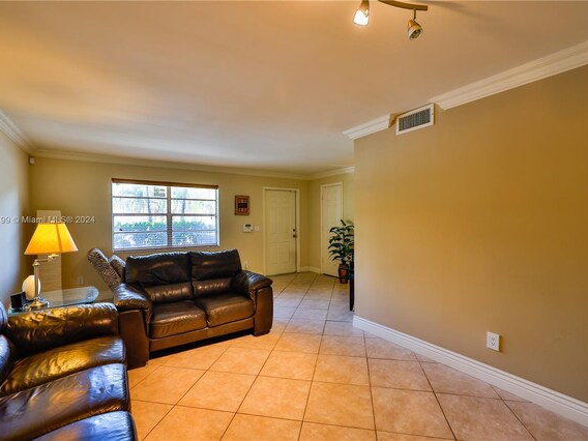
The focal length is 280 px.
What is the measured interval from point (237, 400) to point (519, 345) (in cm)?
212

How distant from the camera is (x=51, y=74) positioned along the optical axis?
205 centimetres

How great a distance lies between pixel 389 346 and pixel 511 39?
2.71m

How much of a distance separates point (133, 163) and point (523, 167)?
5326mm

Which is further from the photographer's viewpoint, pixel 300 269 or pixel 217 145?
pixel 300 269

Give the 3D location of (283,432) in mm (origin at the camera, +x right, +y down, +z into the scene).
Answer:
(-67, 1312, 1757)

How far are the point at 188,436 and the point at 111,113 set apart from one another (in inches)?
113

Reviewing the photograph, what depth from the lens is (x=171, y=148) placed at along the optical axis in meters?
4.19

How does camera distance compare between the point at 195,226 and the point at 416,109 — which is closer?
the point at 416,109

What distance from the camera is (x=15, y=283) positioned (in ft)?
11.5

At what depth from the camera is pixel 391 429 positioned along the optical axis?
5.83ft

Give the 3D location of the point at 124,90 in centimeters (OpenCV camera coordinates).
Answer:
(-138, -106, 232)

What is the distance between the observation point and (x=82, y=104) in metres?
2.58

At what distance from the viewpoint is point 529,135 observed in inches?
80.3

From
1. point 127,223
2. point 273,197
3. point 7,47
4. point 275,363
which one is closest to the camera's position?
point 7,47

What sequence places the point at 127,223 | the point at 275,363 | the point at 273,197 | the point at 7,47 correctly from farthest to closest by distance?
the point at 273,197
the point at 127,223
the point at 275,363
the point at 7,47

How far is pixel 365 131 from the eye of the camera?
3264 mm

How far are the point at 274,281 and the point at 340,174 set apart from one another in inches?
105

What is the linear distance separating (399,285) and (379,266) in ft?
1.00

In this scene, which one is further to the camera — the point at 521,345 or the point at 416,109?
the point at 416,109

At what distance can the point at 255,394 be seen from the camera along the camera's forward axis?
2.13m

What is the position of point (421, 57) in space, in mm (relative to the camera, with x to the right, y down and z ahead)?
(846, -1079, 1877)

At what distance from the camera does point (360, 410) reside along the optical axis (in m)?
1.95
